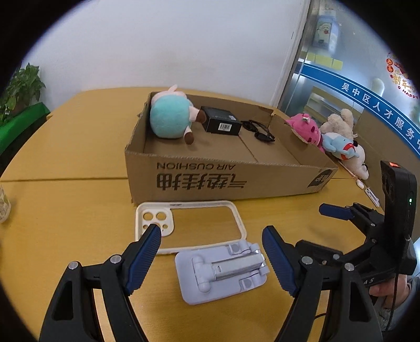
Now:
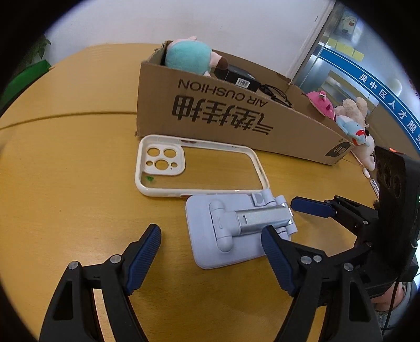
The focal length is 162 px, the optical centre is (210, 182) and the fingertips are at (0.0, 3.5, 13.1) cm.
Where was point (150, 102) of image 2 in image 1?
[137, 180]
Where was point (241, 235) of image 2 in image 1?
[217, 280]
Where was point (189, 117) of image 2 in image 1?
[172, 187]
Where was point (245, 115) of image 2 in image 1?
[218, 178]
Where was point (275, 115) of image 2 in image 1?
[246, 172]
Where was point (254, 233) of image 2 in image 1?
[229, 277]
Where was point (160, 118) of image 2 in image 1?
[149, 190]
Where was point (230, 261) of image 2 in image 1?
[209, 298]
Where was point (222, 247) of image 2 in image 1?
[202, 289]
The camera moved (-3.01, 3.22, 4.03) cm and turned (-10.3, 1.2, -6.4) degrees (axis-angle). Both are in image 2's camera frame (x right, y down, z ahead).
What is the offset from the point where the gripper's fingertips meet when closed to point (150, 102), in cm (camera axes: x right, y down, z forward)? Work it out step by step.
In image 1: (137, 180)
Lens distortion: too large to triangulate
Estimated depth ≈ 13.2 cm
Right of the camera ≈ -5.7 cm
Down from the camera ≈ -7.5 cm
Offset = (right, down, depth) - fingertips = (-5.7, -7.5, 13.2) - (0.0, 3.5, 13.1) = (-5.7, -11.0, 0.1) cm
Between the fingers? no
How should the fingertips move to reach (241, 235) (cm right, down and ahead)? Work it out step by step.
In image 1: (217, 280)
Lens distortion: large, but it has little effect on this depth
With the camera's turn undone = (217, 280) rotated by (10.3, -1.2, 6.4) degrees = (205, 244)
Shift in x = 205 - 241 = -36 px
Pixels from centre = 205 - 210 = -5 px
Depth = (focal length · move right - pixels from centre · move ahead) / shift = (162 · (-3.01) - (-5) · 4.03) / (-36) = (-487.62 - (-20.15)) / (-36) = -467.47 / (-36) = 13.0 cm
Right of the camera ≈ 2.5 cm
Down from the camera ≈ 4.5 cm
Offset = (right, down, depth) - fingertips = (2.5, 4.5, 13.0) - (0.0, 3.5, 13.1) = (2.5, 1.0, -0.1) cm
Between the fingers? maybe
